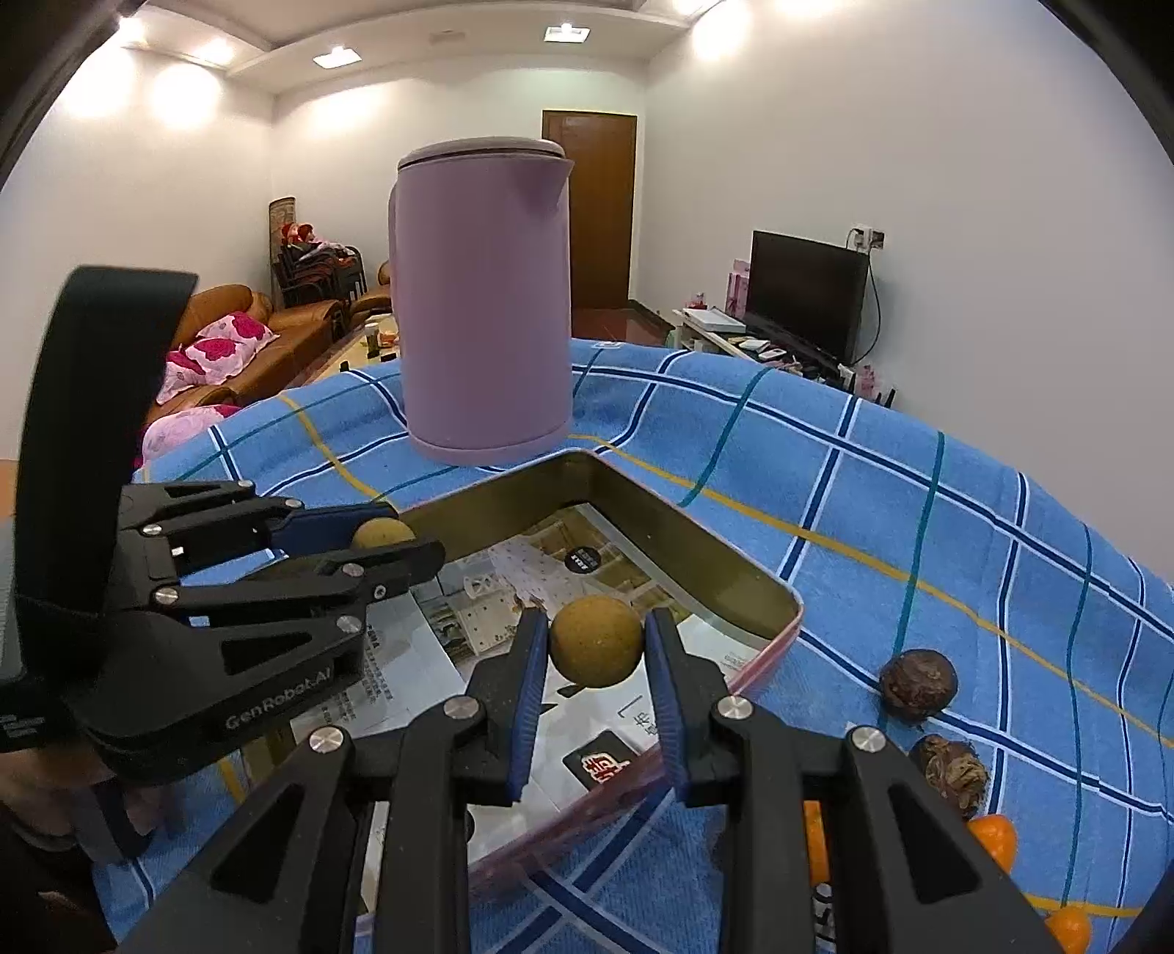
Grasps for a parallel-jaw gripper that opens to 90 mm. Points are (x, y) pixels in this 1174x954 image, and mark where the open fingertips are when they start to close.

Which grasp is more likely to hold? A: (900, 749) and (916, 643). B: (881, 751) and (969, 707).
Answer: A

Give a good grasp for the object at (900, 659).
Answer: [[872, 649], [946, 734]]

